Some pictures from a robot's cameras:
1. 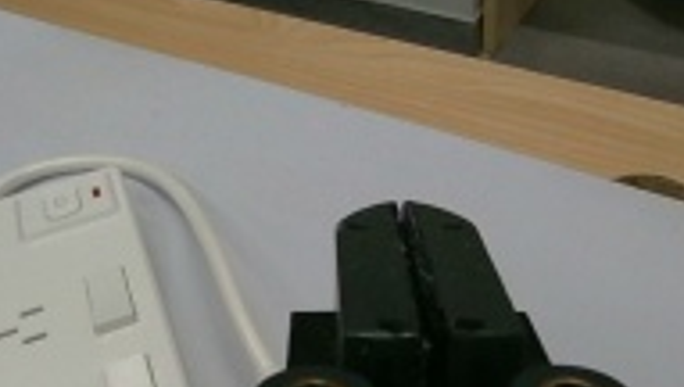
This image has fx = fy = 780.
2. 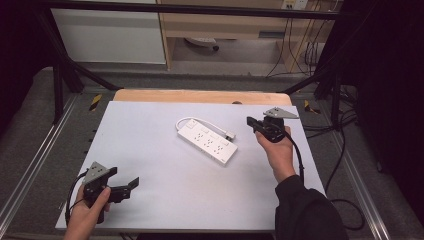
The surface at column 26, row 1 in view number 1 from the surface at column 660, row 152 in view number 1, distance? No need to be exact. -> They're about 44 cm apart.
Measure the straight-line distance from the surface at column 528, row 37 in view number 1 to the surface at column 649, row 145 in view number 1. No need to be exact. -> It comes to 125 cm.
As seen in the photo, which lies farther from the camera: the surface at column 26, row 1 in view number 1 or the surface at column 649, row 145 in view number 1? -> That's the surface at column 26, row 1 in view number 1.
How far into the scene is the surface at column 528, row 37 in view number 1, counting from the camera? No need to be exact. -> The depth is 158 cm.
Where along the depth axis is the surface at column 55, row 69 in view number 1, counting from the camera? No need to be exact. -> I'd estimate 44 cm.
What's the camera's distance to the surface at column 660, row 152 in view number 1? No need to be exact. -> 37 cm or so.
